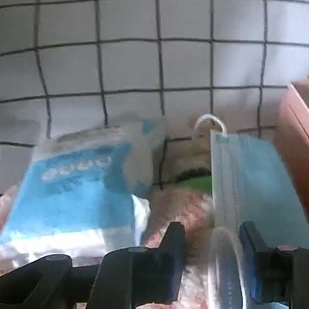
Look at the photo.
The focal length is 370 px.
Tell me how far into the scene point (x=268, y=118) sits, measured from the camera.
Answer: Around 32.2 cm.
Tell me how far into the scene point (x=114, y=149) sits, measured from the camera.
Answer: Around 20.5 cm.
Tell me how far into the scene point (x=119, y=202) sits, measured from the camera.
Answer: Around 17.2 cm.
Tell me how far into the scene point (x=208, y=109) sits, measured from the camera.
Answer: Around 29.9 cm.
